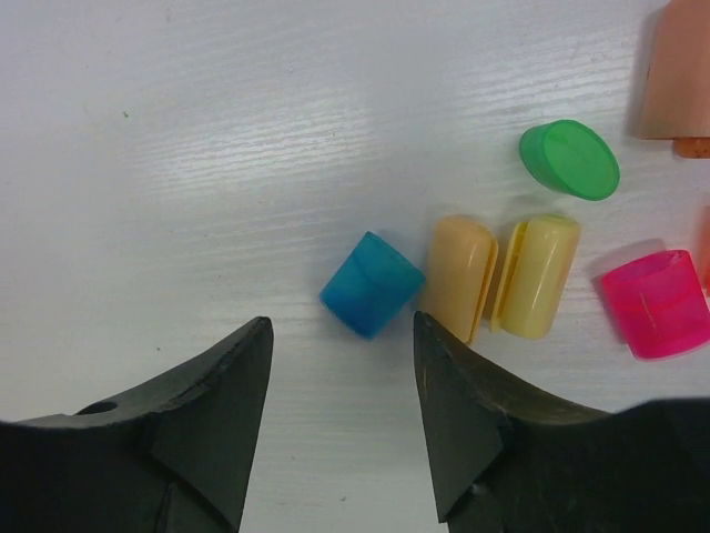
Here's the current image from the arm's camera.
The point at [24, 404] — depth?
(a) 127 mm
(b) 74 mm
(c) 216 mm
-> c
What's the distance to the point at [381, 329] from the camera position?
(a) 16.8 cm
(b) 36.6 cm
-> a
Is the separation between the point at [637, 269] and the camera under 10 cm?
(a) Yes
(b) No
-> b
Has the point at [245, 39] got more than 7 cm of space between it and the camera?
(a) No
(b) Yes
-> b
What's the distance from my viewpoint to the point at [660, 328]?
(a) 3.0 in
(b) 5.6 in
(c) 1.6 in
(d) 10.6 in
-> b
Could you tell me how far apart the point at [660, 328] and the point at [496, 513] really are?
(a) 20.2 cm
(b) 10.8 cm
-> b
